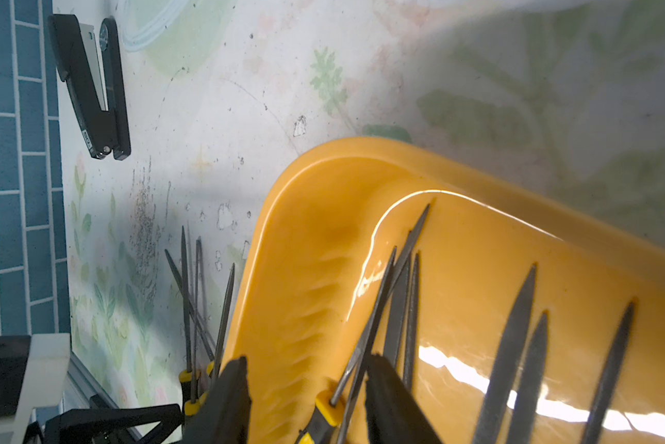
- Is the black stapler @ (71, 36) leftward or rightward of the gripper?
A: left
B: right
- A
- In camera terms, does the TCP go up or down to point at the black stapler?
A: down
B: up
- B
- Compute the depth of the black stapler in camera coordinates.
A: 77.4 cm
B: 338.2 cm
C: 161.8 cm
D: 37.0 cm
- D
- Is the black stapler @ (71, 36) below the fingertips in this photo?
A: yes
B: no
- B
